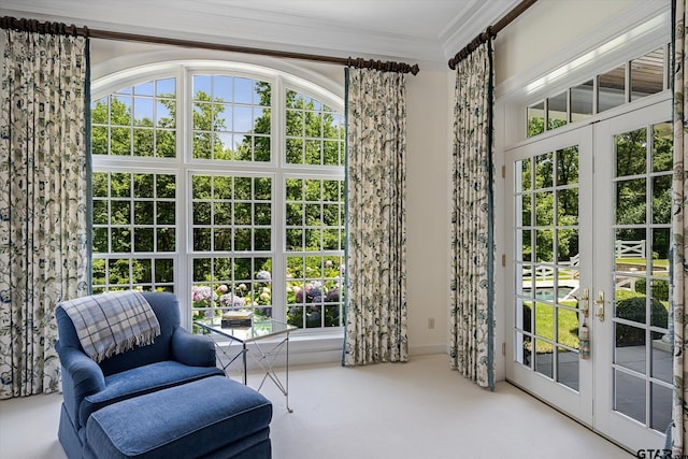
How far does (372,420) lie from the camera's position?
9.40ft

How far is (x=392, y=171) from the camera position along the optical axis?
4078 mm

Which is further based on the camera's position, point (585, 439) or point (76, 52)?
point (76, 52)

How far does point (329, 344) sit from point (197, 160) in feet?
7.11

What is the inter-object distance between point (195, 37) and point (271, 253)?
2.08m

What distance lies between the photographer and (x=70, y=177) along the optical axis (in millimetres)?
3381

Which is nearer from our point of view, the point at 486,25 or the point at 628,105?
the point at 628,105

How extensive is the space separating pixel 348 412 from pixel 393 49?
3.33m

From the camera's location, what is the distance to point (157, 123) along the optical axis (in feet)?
12.6

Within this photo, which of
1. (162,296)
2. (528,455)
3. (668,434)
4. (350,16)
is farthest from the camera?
(350,16)

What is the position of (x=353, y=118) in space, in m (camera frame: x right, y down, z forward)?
(0.09, -1.07, 4.02)

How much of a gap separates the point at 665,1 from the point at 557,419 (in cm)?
260

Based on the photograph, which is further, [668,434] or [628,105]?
[628,105]

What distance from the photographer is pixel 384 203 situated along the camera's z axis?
4.06 m

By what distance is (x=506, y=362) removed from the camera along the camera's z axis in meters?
3.61

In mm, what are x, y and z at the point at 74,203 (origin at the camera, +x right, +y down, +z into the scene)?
(-2189, -210, 3385)

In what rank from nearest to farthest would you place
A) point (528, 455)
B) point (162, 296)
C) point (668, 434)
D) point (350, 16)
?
point (668, 434), point (528, 455), point (162, 296), point (350, 16)

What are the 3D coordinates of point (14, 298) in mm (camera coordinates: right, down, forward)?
(-2590, 541, 3273)

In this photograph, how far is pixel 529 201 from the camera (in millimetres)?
3377

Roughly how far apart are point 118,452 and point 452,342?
9.58 feet

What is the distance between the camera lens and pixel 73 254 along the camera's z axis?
11.1ft

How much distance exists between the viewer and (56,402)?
3.16 metres

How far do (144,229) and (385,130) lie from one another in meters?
2.45
